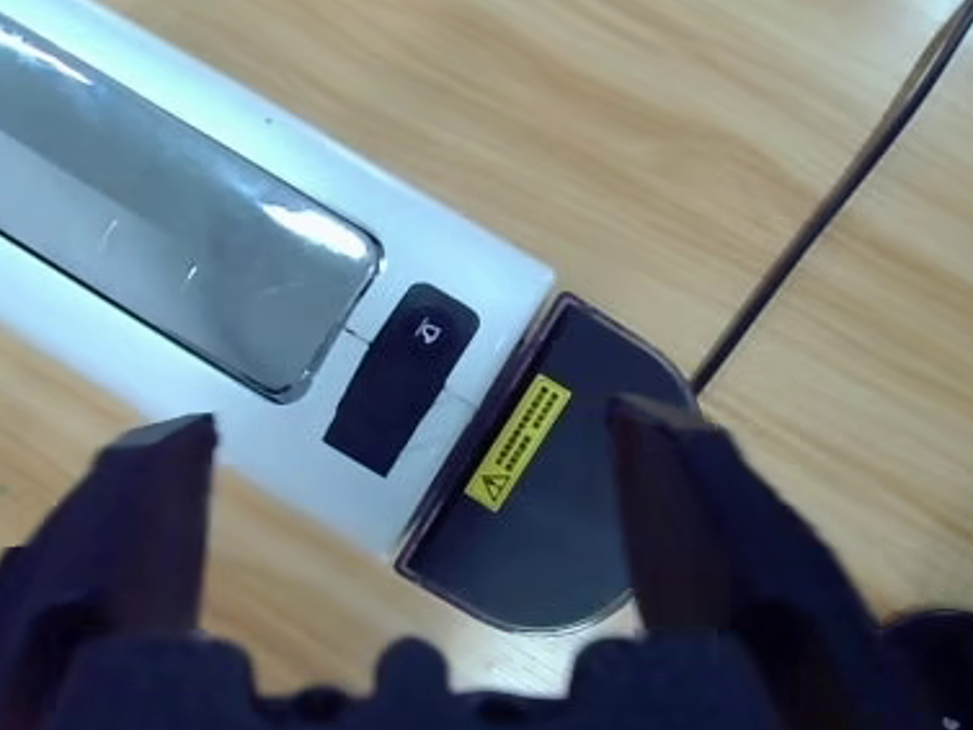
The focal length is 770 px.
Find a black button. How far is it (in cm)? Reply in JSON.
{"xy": [406, 365], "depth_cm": 19.2}
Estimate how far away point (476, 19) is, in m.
0.419
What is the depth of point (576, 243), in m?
0.412
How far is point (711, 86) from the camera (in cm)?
40.9
